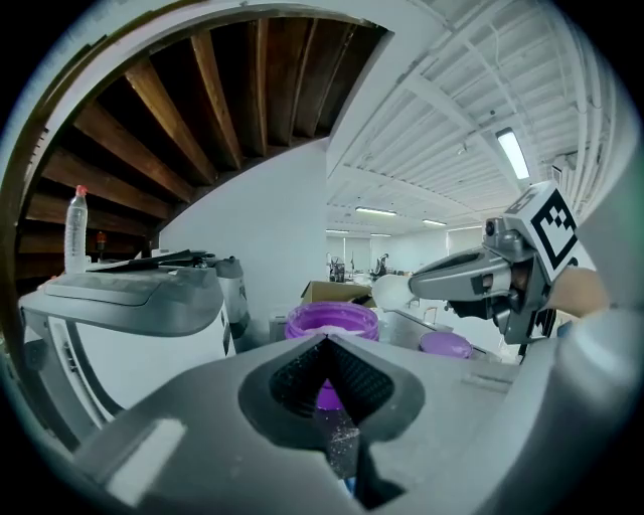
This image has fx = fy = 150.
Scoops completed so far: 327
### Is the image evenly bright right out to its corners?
No, the corners are black.

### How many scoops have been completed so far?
327 scoops

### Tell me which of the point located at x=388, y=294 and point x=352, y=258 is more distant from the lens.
point x=352, y=258

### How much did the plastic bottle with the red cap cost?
Can't tell from the photo.

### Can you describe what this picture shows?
A fisheye view from a gripper shows a purple tub and a flat round purple item on a work surface, with another hand-held gripper on the right, a clear bottle on the left and a white-ceilinged room behind.

